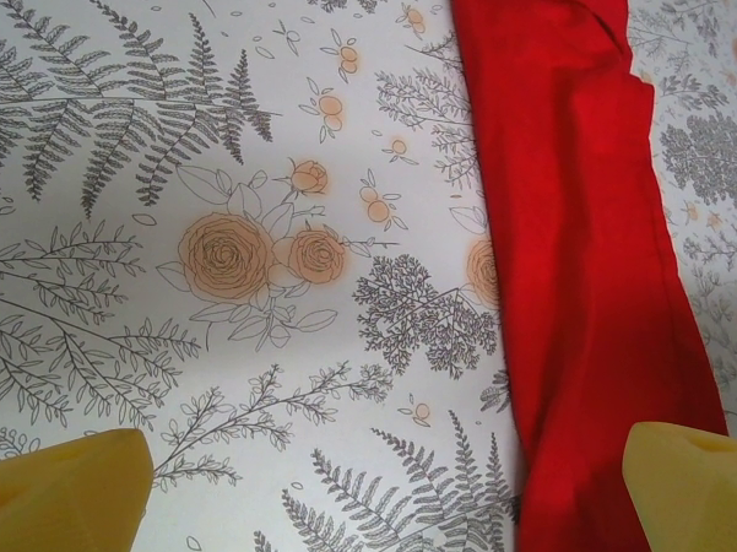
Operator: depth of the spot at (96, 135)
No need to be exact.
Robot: Roughly 20 centimetres.
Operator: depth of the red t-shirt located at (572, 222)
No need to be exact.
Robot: Roughly 29 centimetres.
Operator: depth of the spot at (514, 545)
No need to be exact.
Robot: Roughly 23 centimetres.
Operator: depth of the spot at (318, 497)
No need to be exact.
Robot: Roughly 20 centimetres.
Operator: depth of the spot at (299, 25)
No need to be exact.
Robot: Roughly 25 centimetres.
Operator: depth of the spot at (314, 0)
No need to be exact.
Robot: Roughly 26 centimetres.
